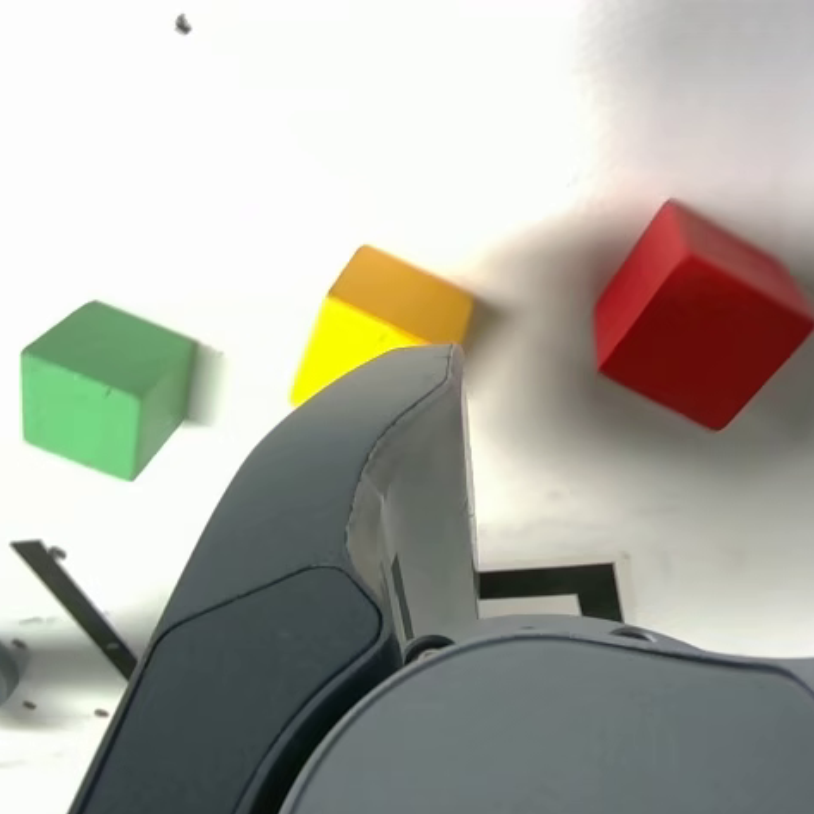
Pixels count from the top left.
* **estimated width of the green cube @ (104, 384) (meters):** 0.060
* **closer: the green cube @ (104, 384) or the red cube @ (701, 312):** red cube
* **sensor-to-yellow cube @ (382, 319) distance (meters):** 0.184
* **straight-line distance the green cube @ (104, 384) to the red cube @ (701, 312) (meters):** 0.178
